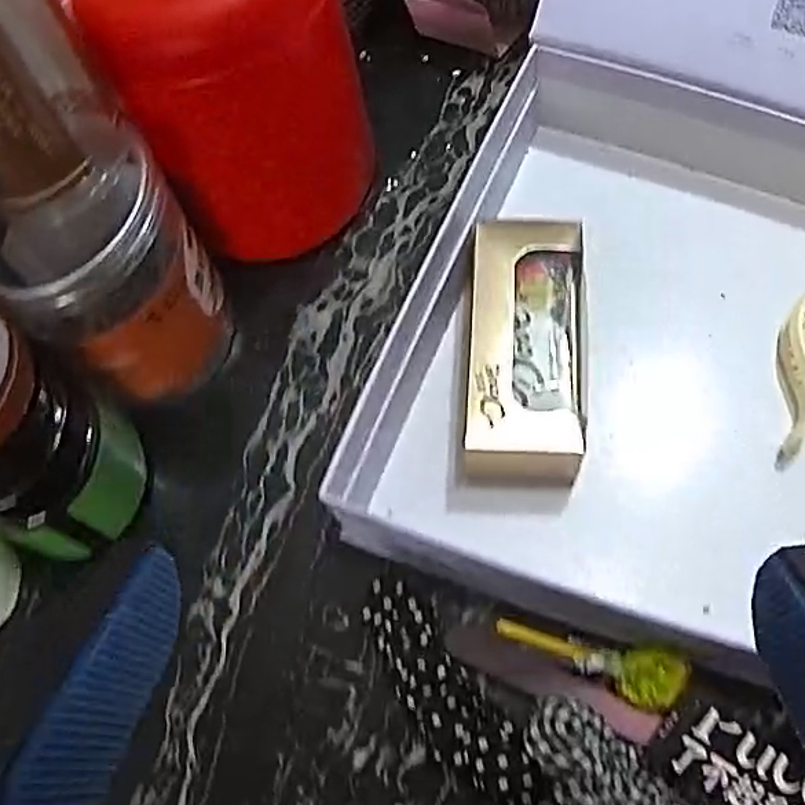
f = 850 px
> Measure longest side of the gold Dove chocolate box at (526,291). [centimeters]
10
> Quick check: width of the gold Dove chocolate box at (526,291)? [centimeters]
4
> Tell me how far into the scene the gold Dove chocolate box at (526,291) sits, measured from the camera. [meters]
0.33
